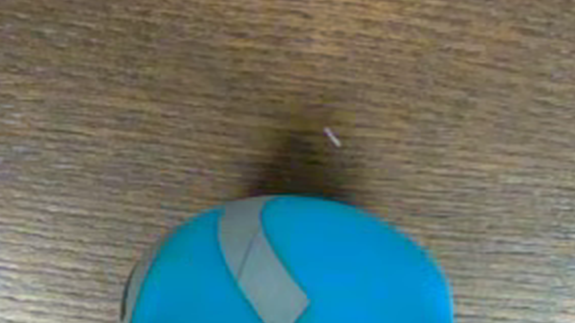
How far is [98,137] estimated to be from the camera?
4.98 inches

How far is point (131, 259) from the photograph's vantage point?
12.9 cm

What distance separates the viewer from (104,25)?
0.405 ft

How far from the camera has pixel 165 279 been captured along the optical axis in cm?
8.0

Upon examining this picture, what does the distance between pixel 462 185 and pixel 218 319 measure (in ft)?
0.21

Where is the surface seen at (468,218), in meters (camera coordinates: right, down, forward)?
(0.034, 0.011, 0.124)

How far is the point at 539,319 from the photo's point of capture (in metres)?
0.13

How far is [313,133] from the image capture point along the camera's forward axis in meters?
0.12

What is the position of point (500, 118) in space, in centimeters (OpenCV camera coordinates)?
(3.9, -0.8, 12.1)

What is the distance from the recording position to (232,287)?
3.09 inches

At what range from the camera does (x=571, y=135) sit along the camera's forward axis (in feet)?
0.40

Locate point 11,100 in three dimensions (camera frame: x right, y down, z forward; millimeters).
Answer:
(-53, -12, 127)

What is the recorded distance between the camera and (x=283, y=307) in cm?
7.7

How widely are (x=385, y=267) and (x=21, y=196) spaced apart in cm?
8.0

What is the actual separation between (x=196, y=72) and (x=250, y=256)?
5.3cm
